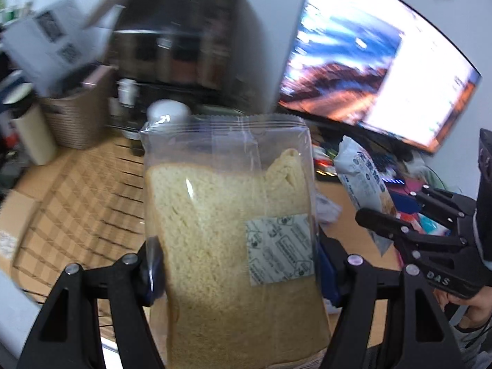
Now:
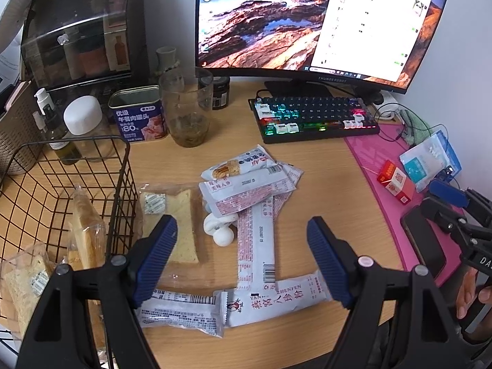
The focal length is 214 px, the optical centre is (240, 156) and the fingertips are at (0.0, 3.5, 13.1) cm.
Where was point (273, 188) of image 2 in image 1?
[319, 214]
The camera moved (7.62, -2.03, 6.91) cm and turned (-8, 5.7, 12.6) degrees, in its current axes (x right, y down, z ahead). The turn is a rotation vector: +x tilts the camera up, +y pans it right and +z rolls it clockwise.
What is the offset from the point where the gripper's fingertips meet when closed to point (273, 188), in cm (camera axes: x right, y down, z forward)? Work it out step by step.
In image 1: (319, 214)
Lens distortion: too large to triangulate
Depth by eye ≈ 30.6 cm
Right of the camera = (x − centre x) × depth ÷ focal length = (273 − 240) × 30.6 ÷ 214 = 4.7 cm
Down from the camera = (y − centre y) × depth ÷ focal length = (188 − 156) × 30.6 ÷ 214 = 4.6 cm
Offset = (right, down, depth) − fingertips = (4.7, 4.6, 30.6) − (0.0, 3.5, 13.1) = (4.7, 1.1, 17.5) cm
Between the fingers? no
